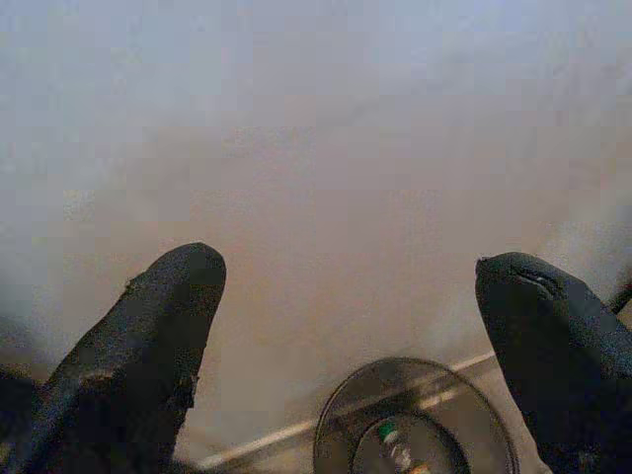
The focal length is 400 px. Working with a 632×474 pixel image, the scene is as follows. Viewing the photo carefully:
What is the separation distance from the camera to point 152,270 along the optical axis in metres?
0.085

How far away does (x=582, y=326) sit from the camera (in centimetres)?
6.7

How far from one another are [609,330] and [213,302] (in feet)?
0.264

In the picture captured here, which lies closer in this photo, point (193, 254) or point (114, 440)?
point (114, 440)

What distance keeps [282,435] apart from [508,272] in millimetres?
694

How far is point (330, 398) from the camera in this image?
601mm

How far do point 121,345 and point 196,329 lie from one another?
2.2 centimetres

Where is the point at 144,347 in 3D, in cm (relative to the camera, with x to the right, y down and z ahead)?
(-2.8, 1.7, 6.3)

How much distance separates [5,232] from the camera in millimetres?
238

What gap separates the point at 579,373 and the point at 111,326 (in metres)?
0.077

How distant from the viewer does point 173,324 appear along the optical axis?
0.236 ft

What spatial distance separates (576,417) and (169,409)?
7.0 centimetres

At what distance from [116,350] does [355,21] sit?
200 millimetres

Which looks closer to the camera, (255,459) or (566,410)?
(566,410)

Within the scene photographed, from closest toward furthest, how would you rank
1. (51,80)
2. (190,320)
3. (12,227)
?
1. (190,320)
2. (51,80)
3. (12,227)

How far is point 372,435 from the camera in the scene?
0.697m

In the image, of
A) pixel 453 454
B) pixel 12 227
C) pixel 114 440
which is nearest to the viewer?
pixel 114 440

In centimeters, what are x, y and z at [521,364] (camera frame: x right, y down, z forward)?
(4.1, 2.6, 8.1)

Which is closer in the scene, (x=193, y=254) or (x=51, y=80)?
(x=193, y=254)

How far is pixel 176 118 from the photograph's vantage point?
0.711 ft

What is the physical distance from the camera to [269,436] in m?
0.685

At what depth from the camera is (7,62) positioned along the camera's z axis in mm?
176

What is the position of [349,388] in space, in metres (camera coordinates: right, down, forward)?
(0.044, 0.226, 0.596)
